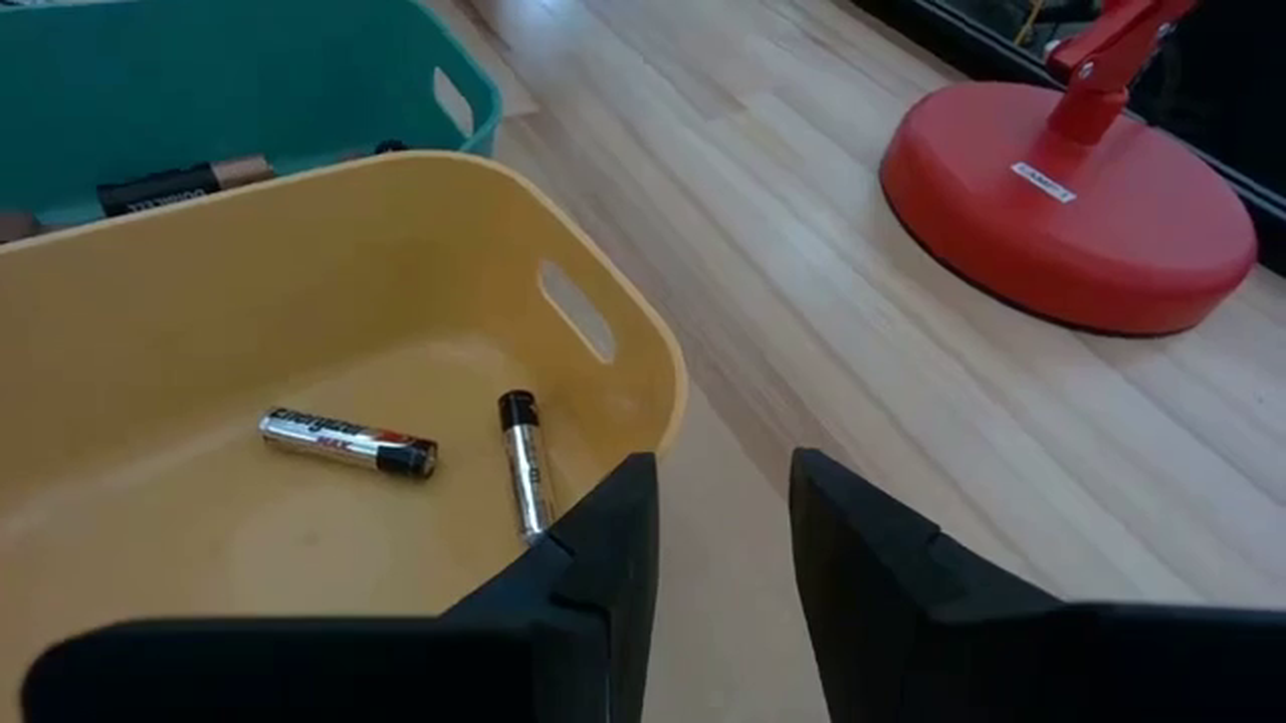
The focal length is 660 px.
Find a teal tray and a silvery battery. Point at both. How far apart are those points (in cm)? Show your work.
Teal tray: at (153, 87), depth ≈ 20.2 cm
Silvery battery: at (382, 450), depth ≈ 16.2 cm
Offset in the image plane ≈ 14.0 cm
Depth offset = 20.2 - 16.2 = 4.0 cm
Total distance = √(offset in the image plane² + depth offset²) = √(14.0² + 4.0²) = 14.6 cm
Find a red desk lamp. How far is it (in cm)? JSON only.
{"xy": [1051, 197], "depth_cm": 25.1}
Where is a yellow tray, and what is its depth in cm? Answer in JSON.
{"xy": [342, 292], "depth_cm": 16.8}
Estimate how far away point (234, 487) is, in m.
0.16
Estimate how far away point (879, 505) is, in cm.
8.3
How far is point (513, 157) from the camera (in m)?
0.27
